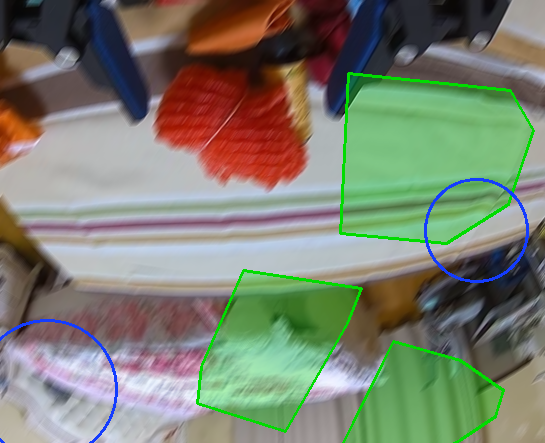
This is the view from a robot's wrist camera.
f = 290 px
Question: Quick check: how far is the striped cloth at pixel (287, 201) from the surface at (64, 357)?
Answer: 47.4 inches

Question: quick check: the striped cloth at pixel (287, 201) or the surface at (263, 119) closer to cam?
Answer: The surface at (263, 119)

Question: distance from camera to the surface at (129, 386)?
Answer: 47.4 inches

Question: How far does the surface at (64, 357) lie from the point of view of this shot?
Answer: 33.4 inches

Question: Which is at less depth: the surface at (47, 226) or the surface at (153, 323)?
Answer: The surface at (47, 226)

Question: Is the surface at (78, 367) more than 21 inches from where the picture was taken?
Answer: Yes

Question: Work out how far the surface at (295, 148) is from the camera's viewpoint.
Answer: 5.5 inches

